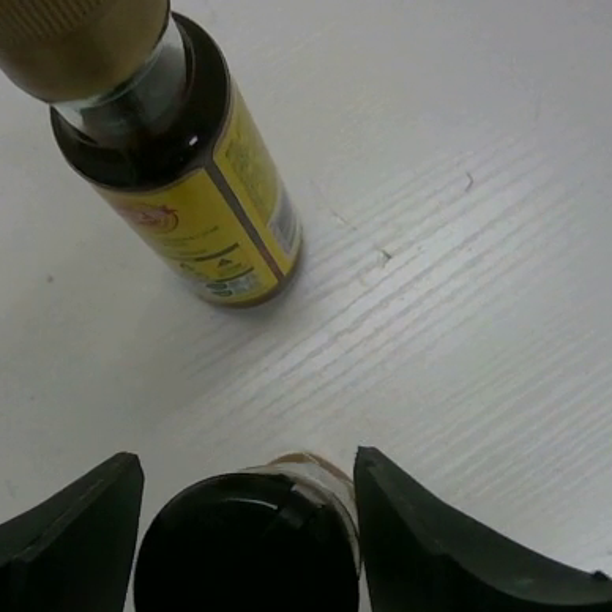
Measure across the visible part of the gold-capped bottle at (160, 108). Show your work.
Real span: about 3.4 cm
Endpoints: (79, 171), (223, 60)
Apparent span = sqrt((223 - 79)^2 + (171 - 60)^2) = 182 px
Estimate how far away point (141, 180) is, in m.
0.115
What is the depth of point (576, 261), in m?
0.204
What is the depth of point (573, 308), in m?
0.203
